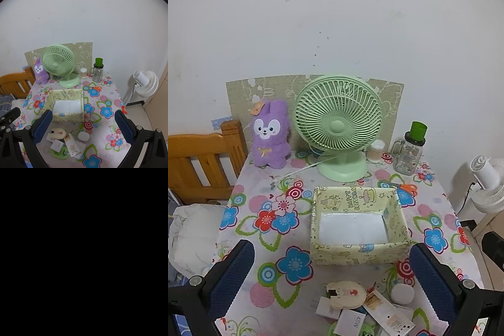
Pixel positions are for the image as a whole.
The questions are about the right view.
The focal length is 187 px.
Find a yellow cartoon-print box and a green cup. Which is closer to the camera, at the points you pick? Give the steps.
Yellow cartoon-print box: pixel (358, 254), depth ≈ 34.6 cm
Green cup: pixel (418, 131), depth ≈ 51.7 cm
Comparison: 34.6 < 51.7
Closer to the camera: yellow cartoon-print box
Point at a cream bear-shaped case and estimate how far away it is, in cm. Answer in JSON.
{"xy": [348, 295], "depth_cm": 32.7}
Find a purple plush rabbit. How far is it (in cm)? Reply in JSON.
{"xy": [269, 135], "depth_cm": 55.0}
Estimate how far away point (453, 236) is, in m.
0.46
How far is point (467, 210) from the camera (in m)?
1.14
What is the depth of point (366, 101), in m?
0.37
